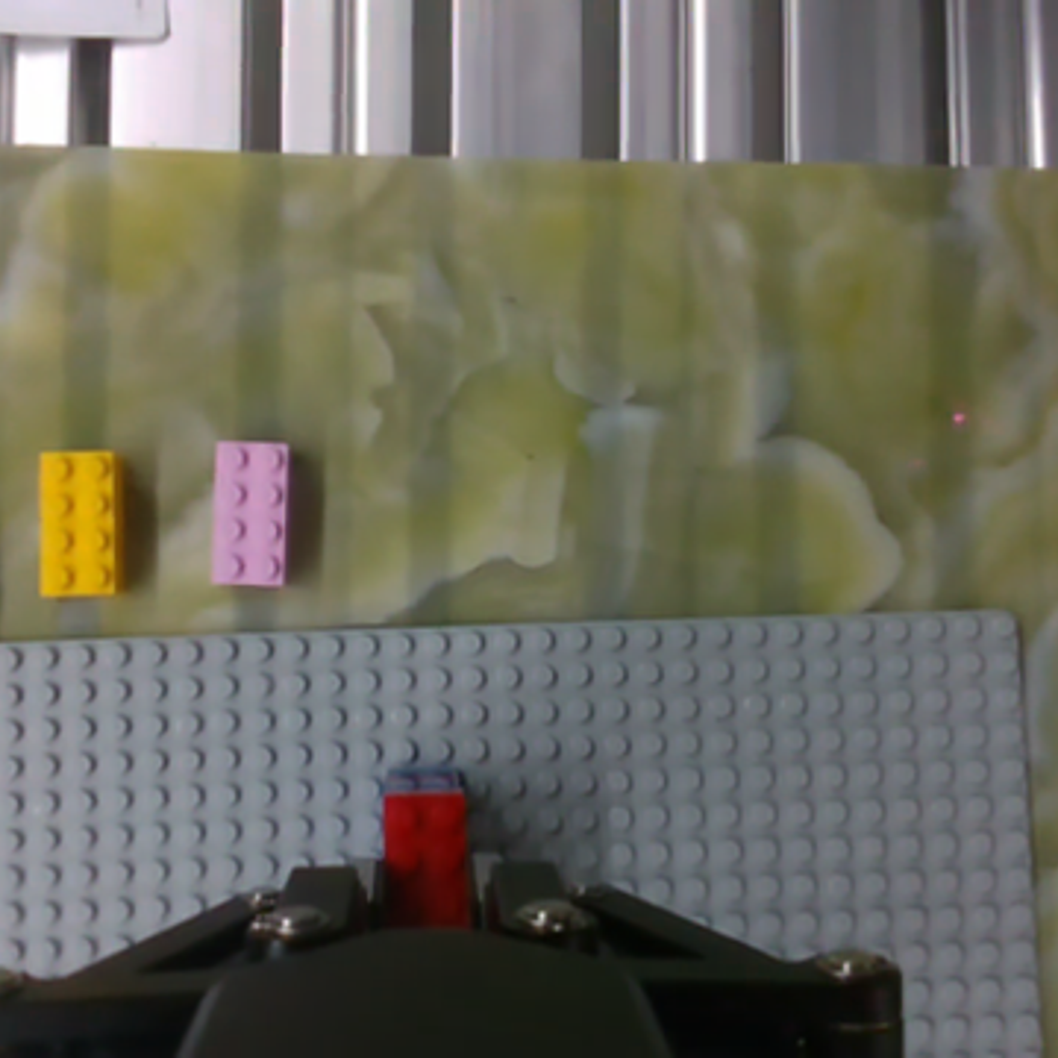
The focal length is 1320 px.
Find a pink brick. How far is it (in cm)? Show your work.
Location: (254, 465)
Opposite edges: (249, 445), (249, 586)
Span in pixels = 586 - 445 = 141 px
Real span ≈ 3.1 cm
Depth = focal length · real span / span in pixels = 1320 · 3.1 / 141 = 29.0 cm
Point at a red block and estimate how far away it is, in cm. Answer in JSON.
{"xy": [424, 818], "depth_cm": 23.4}
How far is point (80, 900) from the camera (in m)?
0.290
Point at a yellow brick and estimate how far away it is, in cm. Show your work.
Location: (77, 471)
Opposite edges: (80, 454), (80, 595)
Span in pixels = 595 - 454 = 141 px
Real span ≈ 3.1 cm
Depth = focal length · real span / span in pixels = 1320 · 3.1 / 141 = 29.0 cm
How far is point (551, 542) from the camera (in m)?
0.301
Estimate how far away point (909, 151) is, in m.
0.311
